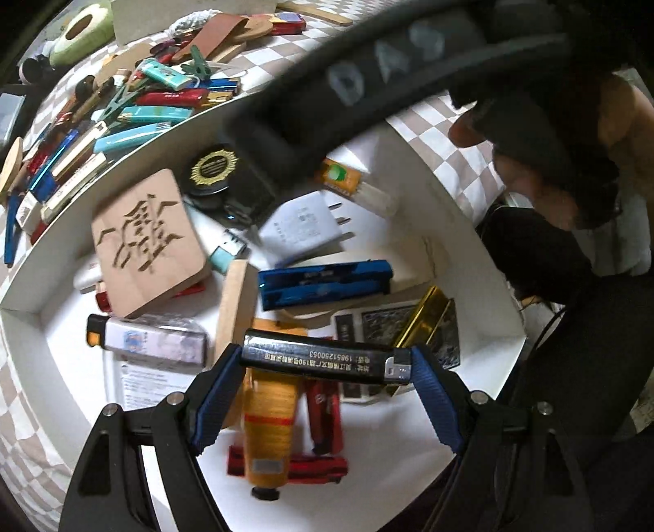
I'd like to know the distance between point <168, 453> and point <259, 355>. (Unit: mm) No need to be exact. Don't use digits. -> sixty-two millimetres
Estimate the true distance between point <409, 281> and point <347, 264>. (Unit: mm) No need to be exact. Don't use digits. -> fifty-two millimetres
Tell me the distance from the viewpoint to point <337, 176>. (Unit: mm) No need to be exact. Don't use digits. -> one hundred seventy millimetres
I need to know if point <359, 431> is closer than 100 millimetres to the camera. True or false? -> false
